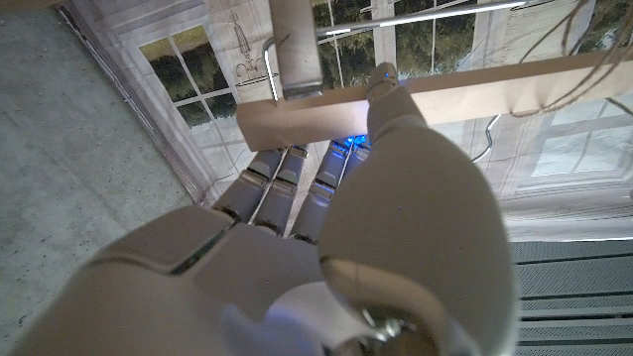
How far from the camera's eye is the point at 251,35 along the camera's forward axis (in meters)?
0.477

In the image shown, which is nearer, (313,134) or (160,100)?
(313,134)

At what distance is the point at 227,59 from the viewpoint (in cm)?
50.7

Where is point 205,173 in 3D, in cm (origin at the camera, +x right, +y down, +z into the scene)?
(-34.8, -1.3, 70.3)

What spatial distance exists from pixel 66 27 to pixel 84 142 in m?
0.233

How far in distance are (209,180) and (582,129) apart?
98.9 cm

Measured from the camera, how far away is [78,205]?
1.649 ft

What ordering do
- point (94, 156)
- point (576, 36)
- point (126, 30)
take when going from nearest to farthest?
point (576, 36) < point (126, 30) < point (94, 156)

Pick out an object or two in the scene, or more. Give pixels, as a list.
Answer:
- hanger (465, 88)

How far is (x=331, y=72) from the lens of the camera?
19.65 inches

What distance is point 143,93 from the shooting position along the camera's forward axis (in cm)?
57.1

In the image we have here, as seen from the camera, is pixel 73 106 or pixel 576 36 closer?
pixel 576 36

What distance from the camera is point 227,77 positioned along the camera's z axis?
53.1cm

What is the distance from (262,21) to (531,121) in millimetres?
631

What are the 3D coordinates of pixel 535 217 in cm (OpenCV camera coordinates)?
(65.7, 11.1, 64.5)

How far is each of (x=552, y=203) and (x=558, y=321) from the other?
2.978 feet

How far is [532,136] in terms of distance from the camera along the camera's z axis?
0.521 m

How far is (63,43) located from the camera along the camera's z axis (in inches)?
20.51
